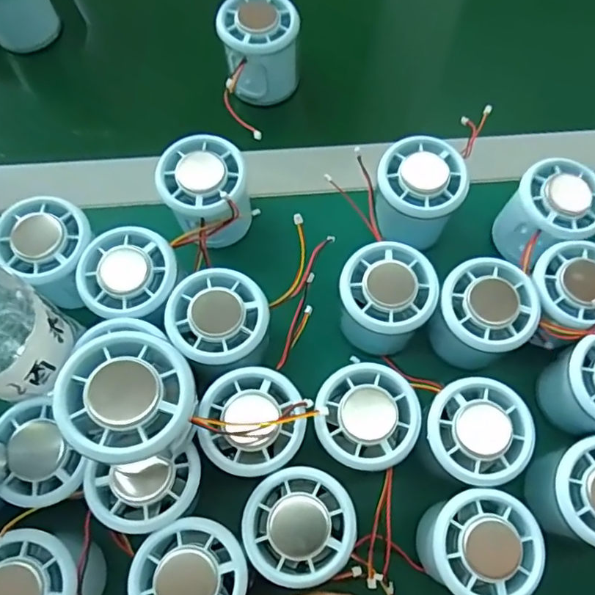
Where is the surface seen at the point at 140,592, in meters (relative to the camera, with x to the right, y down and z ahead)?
(-0.076, 0.143, 0.258)

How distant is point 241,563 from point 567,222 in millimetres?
273

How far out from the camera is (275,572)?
0.855 feet

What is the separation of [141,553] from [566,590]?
0.803ft

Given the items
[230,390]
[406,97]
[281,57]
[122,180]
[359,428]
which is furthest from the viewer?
[406,97]

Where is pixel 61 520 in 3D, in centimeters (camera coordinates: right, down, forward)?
(-12.4, 11.7, 28.4)

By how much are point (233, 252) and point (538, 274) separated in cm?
20.4

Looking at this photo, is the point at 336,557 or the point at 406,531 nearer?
the point at 336,557

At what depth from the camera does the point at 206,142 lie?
13.88 inches

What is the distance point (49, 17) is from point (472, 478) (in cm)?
46.6

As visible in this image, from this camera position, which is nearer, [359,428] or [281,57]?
[359,428]

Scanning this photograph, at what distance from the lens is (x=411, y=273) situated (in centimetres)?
31.3

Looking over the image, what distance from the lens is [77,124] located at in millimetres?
556

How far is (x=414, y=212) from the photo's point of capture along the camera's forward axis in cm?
33.6

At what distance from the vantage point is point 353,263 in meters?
0.318

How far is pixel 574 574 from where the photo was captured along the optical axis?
11.99 inches

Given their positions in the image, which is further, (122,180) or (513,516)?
(122,180)

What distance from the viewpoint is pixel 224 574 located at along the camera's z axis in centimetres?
26.2

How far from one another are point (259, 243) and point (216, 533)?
201mm

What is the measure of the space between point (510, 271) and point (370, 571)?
0.187 meters

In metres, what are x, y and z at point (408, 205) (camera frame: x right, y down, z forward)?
(0.069, -0.057, 0.335)

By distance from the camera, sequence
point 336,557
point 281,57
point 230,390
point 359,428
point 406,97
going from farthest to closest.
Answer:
point 406,97 → point 281,57 → point 359,428 → point 230,390 → point 336,557

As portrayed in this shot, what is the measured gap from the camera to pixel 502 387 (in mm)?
290
